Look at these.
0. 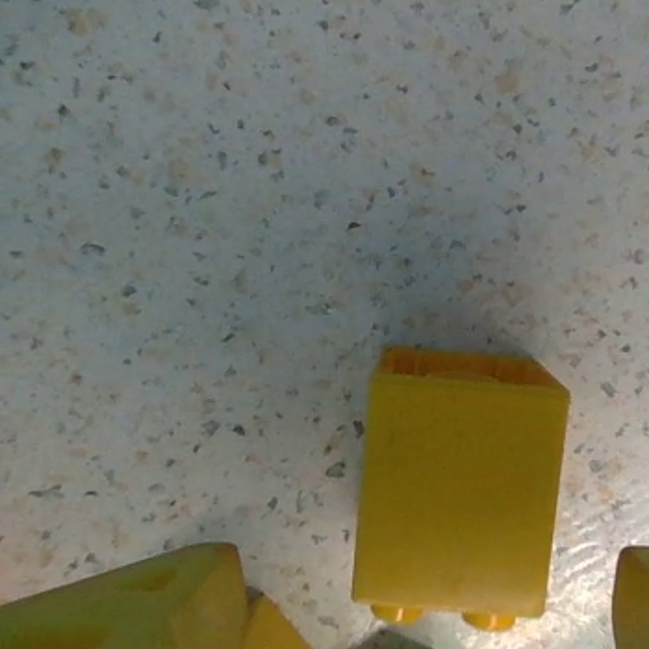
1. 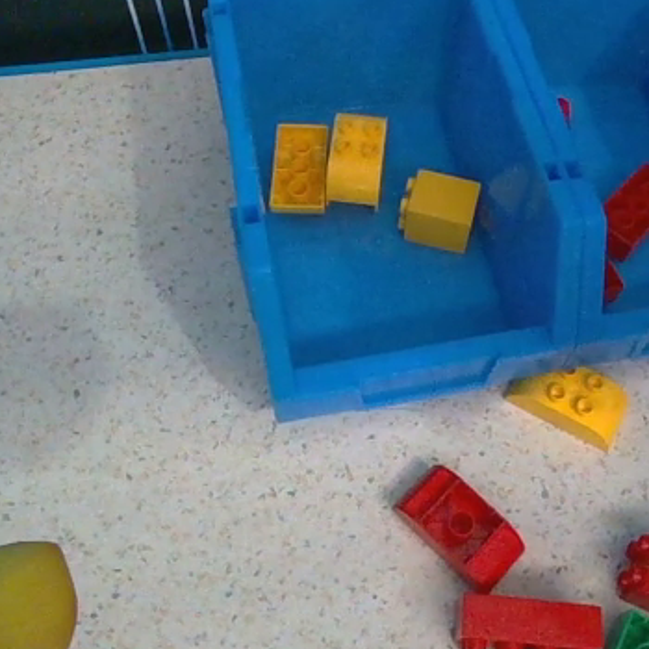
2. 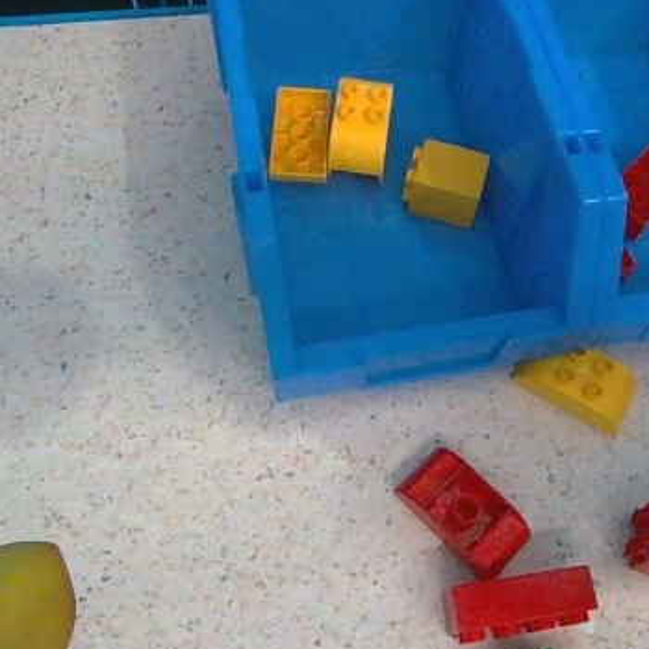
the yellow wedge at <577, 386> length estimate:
5.3 centimeters
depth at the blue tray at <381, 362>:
33.3 centimeters
